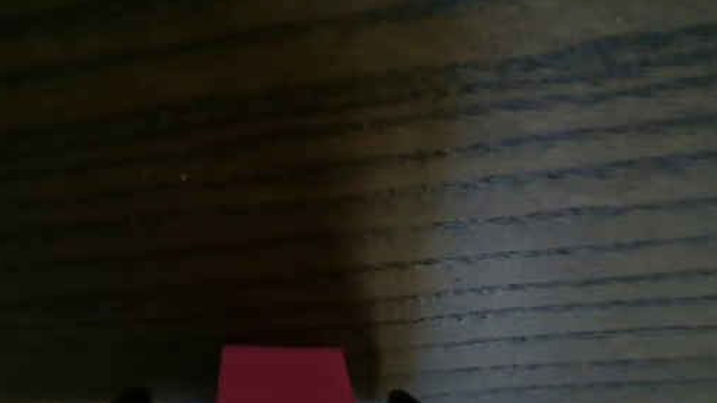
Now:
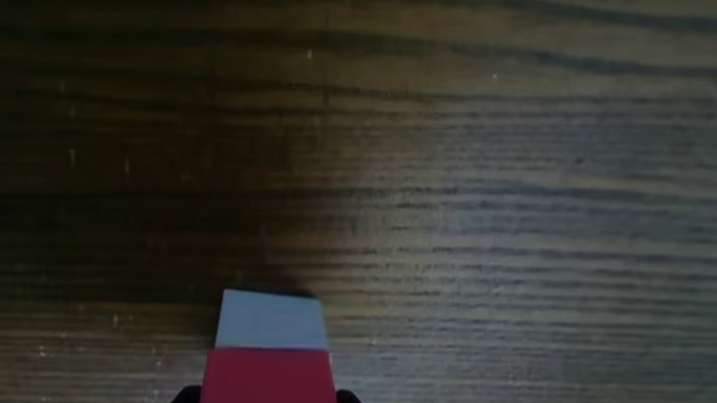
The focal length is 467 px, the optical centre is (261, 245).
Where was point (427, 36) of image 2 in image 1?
out of view
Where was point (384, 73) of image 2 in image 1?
out of view
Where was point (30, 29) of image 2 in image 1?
out of view
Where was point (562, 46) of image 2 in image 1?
out of view
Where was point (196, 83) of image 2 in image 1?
out of view
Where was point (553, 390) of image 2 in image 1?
out of view
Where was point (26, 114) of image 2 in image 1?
out of view
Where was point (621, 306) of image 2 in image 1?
out of view
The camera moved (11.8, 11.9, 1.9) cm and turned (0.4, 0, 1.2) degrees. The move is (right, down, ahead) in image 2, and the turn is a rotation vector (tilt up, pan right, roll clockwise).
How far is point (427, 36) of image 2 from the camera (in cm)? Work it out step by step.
In image 1: out of view, so can't triangulate
Depth by eye ≈ 10.1 cm
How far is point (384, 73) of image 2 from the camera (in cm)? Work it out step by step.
In image 1: out of view, so can't triangulate
Depth by eye ≈ 10.3 cm
